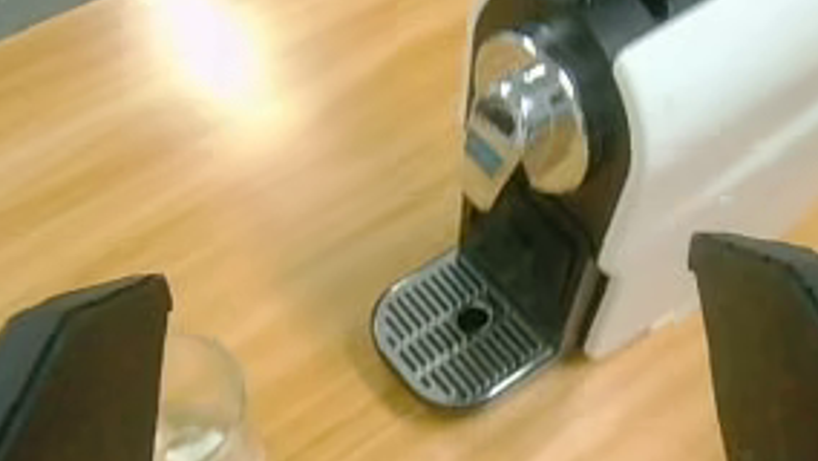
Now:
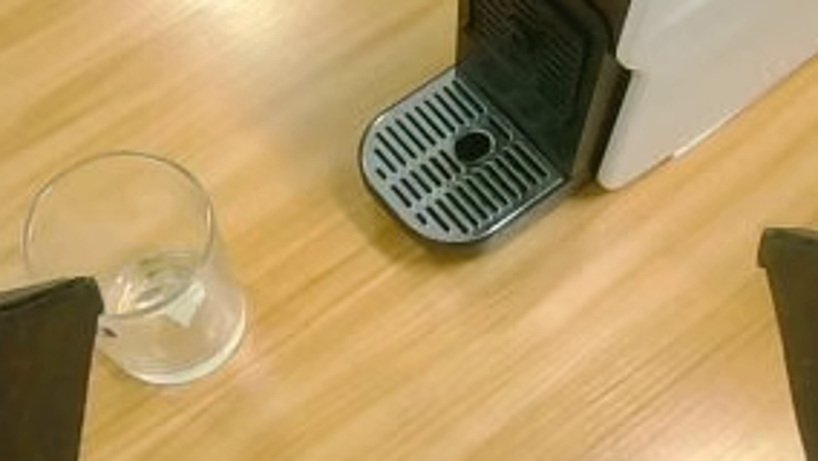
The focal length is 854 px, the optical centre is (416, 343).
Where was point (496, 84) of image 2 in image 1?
[495, 265]
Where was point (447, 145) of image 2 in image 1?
[450, 317]
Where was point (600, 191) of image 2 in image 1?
[585, 361]
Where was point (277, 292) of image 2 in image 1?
[294, 443]
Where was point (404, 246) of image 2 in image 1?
[408, 404]
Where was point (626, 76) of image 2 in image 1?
[605, 279]
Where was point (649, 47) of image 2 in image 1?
[625, 259]
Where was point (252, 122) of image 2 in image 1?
[274, 288]
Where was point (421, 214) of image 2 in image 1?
[425, 378]
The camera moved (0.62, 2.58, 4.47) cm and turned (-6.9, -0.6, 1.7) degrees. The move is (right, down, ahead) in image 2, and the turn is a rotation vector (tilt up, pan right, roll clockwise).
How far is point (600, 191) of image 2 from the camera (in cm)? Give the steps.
Same point in image 1: (585, 361)
Lens distortion: small
Without the rotation = (585, 361) rotated by (6.9, 0.6, -1.7) degrees = (594, 253)
Disparity in y = 253 - 191 = 62 px
Pixels from centre = 253 - 343 = -90 px
Depth = (focal length · move down - pixels from centre · move ahead) / disparity = (854 · 2.58 - (-90) · 4.47) / 62 = (2203.32 - (-402.3)) / 62 = 2605.62 / 62 = 42.0 cm
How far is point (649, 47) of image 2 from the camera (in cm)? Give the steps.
Same point in image 1: (625, 259)
Lens distortion: small
Without the rotation = (625, 259) rotated by (6.9, 0.6, -1.7) degrees = (635, 147)
Disparity in y = 147 - 47 = 100 px
Pixels from centre = 147 - 343 = -196 px
Depth = (focal length · move down - pixels from centre · move ahead) / disparity = (854 · 2.58 - (-196) · 4.47) / 100 = (2203.32 - (-876.12)) / 100 = 3079.44 / 100 = 30.8 cm
